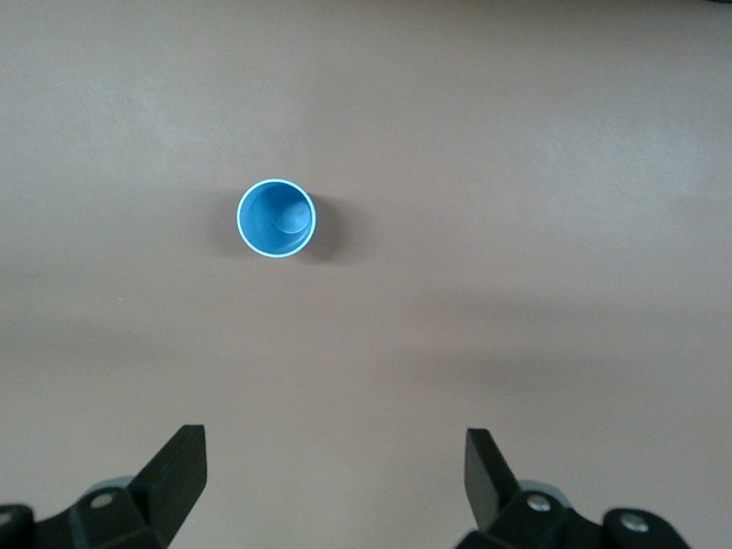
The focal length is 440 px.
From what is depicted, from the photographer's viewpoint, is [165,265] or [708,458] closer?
[165,265]

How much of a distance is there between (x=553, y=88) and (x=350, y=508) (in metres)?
0.610

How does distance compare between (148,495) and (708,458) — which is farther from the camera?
(708,458)

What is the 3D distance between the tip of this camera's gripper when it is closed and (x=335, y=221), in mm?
408

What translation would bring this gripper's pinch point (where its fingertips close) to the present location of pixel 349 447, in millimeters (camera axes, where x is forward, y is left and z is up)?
(438, 16, -174)

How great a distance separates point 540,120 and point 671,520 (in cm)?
59.1

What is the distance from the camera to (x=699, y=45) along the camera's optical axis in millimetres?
521

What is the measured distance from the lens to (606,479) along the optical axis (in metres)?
0.615

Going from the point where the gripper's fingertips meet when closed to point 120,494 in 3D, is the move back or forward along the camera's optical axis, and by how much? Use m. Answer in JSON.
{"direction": "back", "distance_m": 0.057}

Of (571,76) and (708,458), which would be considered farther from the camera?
(708,458)

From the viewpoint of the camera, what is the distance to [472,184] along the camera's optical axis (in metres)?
0.546

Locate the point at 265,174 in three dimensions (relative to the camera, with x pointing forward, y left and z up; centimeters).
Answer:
(53.8, 12.5, 12.4)

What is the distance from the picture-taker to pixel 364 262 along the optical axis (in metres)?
0.560

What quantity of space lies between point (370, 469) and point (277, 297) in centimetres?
27.0

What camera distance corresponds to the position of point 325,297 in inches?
22.32

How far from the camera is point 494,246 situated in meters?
0.559

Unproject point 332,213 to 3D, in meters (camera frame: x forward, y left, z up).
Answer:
(0.548, 0.045, 0.078)

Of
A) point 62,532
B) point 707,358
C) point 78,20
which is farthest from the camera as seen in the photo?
point 707,358

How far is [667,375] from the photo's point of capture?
591 millimetres

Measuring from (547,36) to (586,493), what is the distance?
1.986 ft

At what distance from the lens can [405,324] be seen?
22.60 inches

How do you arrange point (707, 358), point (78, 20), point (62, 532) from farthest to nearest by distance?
point (707, 358) > point (78, 20) > point (62, 532)

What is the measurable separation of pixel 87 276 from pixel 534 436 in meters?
0.623

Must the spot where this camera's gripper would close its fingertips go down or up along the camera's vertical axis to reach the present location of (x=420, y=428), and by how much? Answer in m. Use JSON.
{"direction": "down", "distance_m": 0.146}

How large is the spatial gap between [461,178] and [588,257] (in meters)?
0.193

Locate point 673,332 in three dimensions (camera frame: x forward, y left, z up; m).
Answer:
(0.582, -0.403, -0.074)

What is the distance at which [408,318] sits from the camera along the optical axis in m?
0.573
